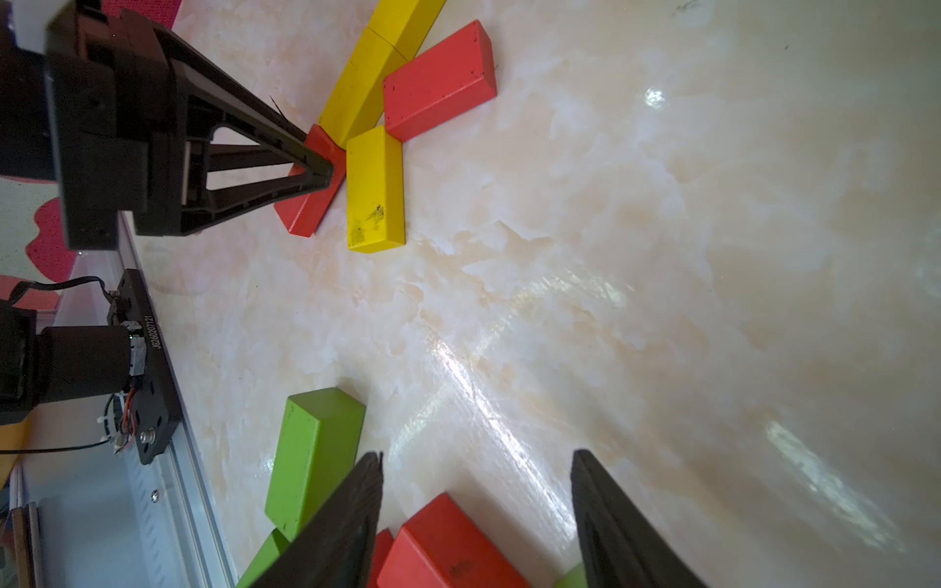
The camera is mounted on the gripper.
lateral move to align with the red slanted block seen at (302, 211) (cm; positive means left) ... +11.0
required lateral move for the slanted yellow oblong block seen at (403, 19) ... left
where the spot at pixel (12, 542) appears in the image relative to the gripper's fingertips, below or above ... below
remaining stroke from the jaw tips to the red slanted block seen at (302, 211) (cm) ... 14.1
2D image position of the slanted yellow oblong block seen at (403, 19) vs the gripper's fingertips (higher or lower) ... higher
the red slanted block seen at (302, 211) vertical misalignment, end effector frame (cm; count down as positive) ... -3.3
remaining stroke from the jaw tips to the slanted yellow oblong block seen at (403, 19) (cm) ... 15.7
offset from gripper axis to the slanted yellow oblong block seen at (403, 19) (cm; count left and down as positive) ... (+4.0, -12.8)
